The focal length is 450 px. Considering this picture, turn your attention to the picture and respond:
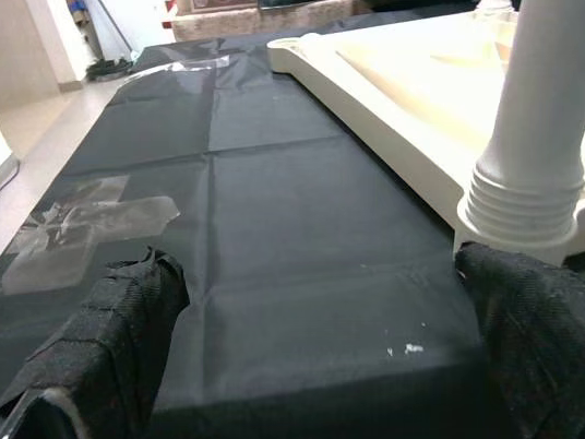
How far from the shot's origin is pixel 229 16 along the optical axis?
1.147 m

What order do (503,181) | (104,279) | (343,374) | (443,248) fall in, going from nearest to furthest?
1. (104,279)
2. (503,181)
3. (343,374)
4. (443,248)

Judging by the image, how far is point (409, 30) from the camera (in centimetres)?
59.0

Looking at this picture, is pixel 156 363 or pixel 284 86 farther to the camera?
pixel 284 86

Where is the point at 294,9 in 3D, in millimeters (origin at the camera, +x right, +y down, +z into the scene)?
(5, -547, 1153)

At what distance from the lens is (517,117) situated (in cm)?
14.6

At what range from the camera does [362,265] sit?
0.812 feet

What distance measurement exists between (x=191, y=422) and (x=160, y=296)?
0.116m

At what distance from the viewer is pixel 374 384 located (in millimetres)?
184

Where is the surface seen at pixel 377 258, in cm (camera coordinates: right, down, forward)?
(4.8, 2.2, 25.2)

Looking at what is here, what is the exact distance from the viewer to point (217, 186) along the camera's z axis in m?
0.346

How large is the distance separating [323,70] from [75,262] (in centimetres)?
31.6

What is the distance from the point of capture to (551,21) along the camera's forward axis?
12.8 centimetres

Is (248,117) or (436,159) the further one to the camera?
(248,117)

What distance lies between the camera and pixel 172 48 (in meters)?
0.815

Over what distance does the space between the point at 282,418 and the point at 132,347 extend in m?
0.123

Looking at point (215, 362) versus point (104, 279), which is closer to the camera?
point (104, 279)

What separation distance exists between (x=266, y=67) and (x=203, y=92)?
12.1 centimetres

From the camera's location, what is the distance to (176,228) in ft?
0.981

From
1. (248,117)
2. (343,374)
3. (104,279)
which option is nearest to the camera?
(104,279)

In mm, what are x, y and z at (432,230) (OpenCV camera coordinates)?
(86, 7, 269)

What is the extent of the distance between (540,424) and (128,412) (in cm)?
6.7

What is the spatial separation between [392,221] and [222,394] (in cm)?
15.3
